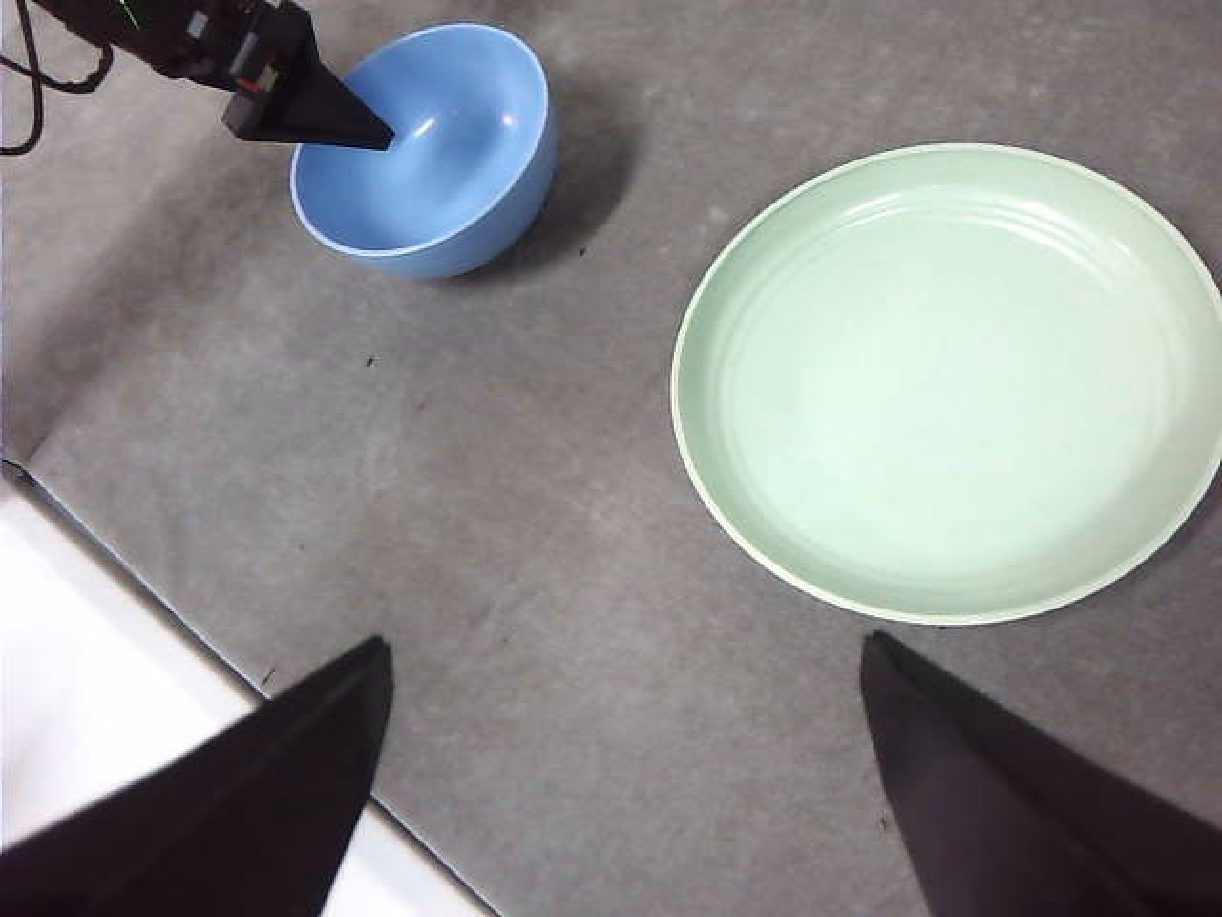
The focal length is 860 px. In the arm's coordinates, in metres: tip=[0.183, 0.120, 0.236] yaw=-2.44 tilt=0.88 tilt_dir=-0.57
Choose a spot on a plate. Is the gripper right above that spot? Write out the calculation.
Plate: pixel (946, 383)
Spot straight below the gripper: (822, 796)
Error right in the picture ≈ 0.062 m
Error up in the picture ≈ 0.151 m
Picture right, in the arm's axes = (cos(yaw), sin(yaw)) = (cos(-2.44), sin(-2.44)) = (-0.764, -0.645)
Picture up, in the arm's axes = (-sin(yaw), cos(yaw)) = (0.645, -0.764)
Move = error right × picture right + error up × picture up = 0.062 × (-0.764, -0.645) + 0.151 × (0.645, -0.764) = (0.050, -0.155) m
New position = tip + move = (0.183, 0.120) + (0.050, -0.155) = (0.233, -0.035) m
Length of the move = √(0.050² + (-0.155)²) = 0.163 m
Lined up (within 0.02 m)? 0.163 ≥ 0.02, so no
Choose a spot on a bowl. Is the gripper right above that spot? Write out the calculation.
Bowl: pixel (430, 144)
Spot straight below the gripper: (822, 796)
Error right in the picture ≈ -0.176 m
Error up in the picture ≈ 0.328 m
Picture right, in the arm's axes = (cos(yaw), sin(yaw)) = (cos(-2.44), sin(-2.44)) = (-0.764, -0.645)
Picture up, in the arm's axes = (-sin(yaw), cos(yaw)) = (0.645, -0.764)
Move = error right × picture right + error up × picture up = -0.176 × (-0.764, -0.645) + 0.328 × (0.645, -0.764) = (0.346, -0.137) m
New position = tip + move = (0.183, 0.120) + (0.346, -0.137) = (0.529, -0.017) m
Length of the move = √(0.346² + (-0.137)²) = 0.372 m
Lined up (within 0.02 m)? 0.372 ≥ 0.02, so no
